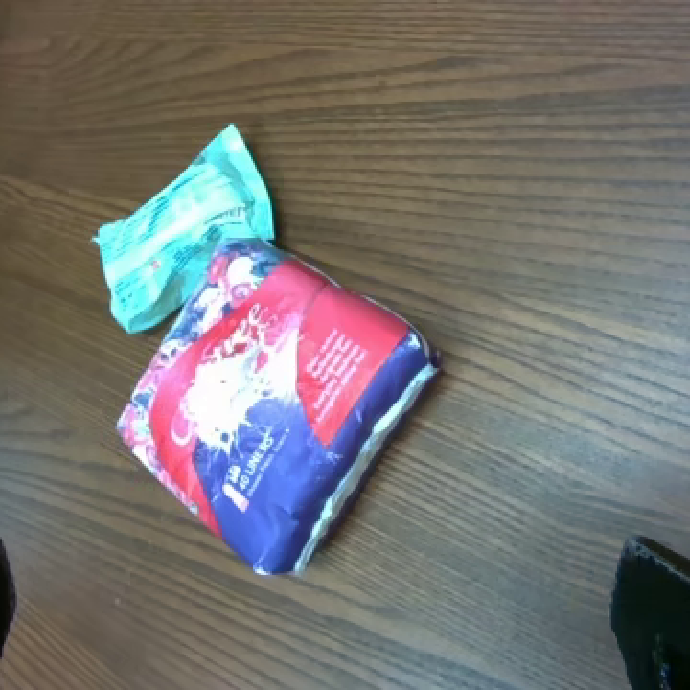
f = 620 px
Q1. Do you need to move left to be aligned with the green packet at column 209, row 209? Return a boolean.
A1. true

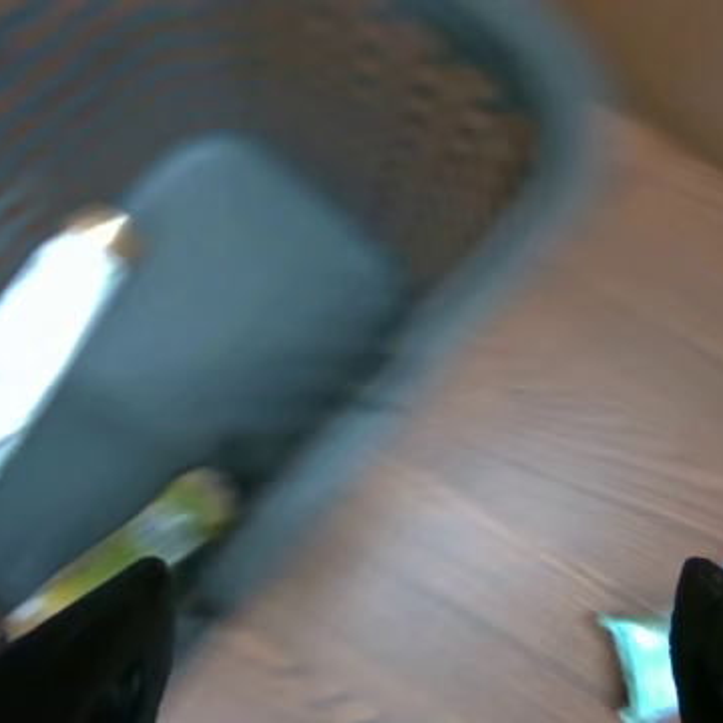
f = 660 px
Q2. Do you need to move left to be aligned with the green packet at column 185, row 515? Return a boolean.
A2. true

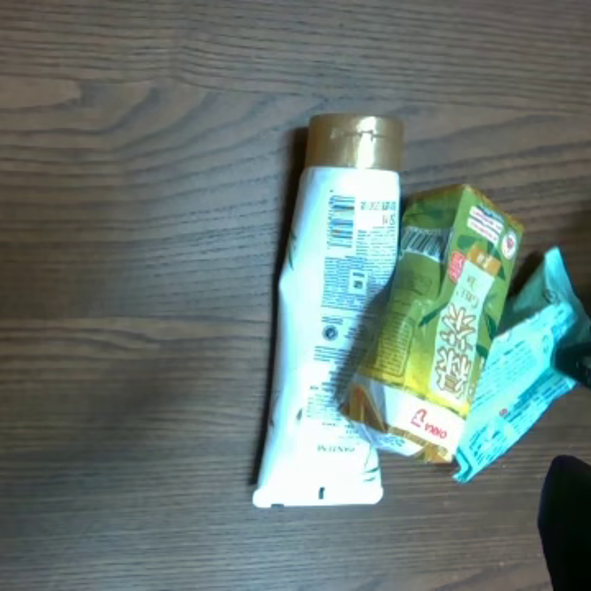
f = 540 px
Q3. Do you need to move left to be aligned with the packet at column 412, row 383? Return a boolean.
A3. false

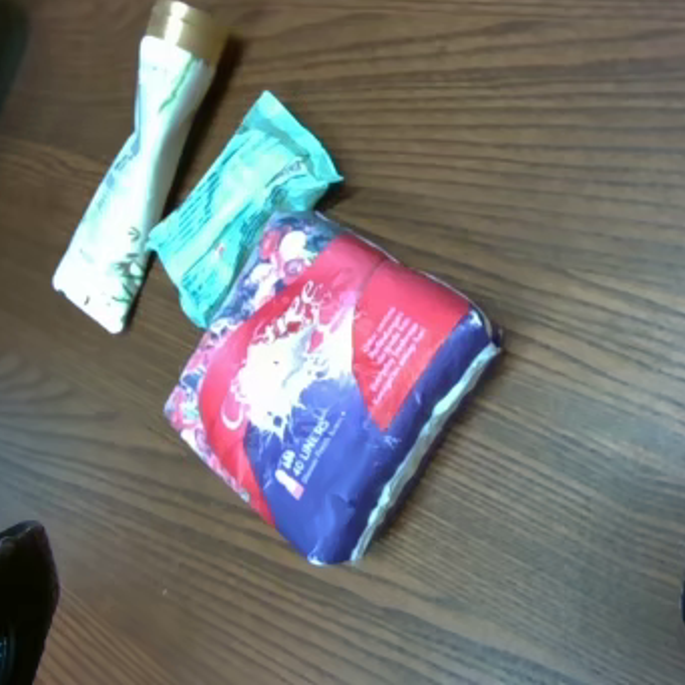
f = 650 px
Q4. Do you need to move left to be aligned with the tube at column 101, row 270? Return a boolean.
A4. true

